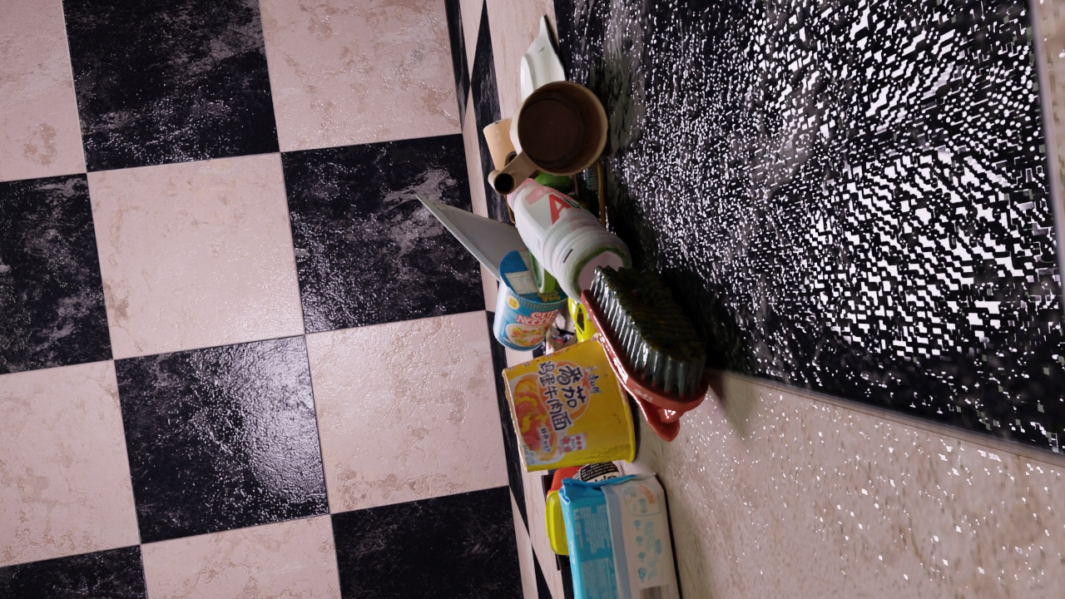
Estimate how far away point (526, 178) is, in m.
0.975
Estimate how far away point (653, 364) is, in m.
0.517
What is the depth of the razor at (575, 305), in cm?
79.1
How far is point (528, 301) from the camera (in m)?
0.927
